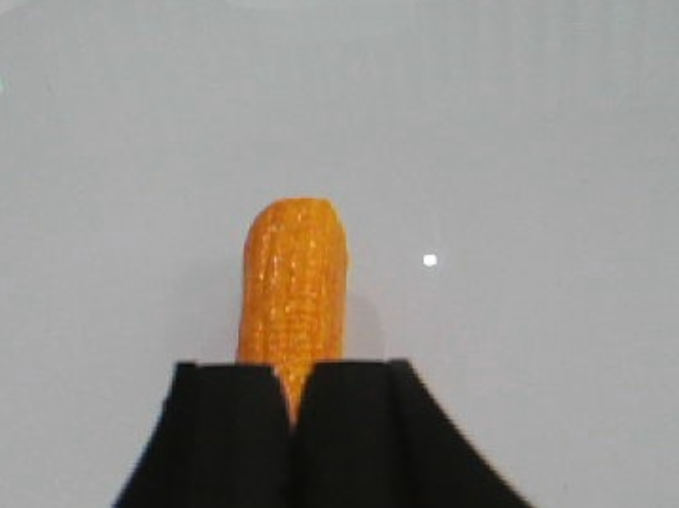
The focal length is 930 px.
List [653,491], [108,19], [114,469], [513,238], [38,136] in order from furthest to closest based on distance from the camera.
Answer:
[108,19] > [38,136] > [513,238] > [114,469] > [653,491]

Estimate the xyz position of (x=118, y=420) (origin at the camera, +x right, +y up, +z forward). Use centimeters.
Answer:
(-8.7, -6.5, 36.7)

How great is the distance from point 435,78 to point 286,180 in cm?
14.4

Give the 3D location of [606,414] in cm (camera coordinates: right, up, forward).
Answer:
(9.5, -5.7, 34.9)

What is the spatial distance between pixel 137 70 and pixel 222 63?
2.43 inches

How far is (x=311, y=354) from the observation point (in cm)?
33.0

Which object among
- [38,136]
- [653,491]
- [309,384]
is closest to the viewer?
[309,384]

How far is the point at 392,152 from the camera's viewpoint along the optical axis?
519mm

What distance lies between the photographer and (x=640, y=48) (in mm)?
593

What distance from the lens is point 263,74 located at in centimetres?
62.3

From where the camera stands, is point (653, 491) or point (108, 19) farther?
point (108, 19)

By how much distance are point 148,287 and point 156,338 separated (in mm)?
39

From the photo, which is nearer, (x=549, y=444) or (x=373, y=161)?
(x=549, y=444)

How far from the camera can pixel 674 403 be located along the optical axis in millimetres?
350

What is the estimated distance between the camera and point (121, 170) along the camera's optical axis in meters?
0.531

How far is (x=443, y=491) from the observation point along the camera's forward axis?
0.092 m

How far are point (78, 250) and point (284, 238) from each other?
144 millimetres

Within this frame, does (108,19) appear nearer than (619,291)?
No

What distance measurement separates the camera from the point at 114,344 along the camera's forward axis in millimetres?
404

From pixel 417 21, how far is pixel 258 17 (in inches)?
4.99

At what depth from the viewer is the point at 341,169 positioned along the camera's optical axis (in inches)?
20.03

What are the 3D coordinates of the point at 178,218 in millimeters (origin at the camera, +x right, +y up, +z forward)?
(-84, 19, 483)

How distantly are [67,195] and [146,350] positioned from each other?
0.152m
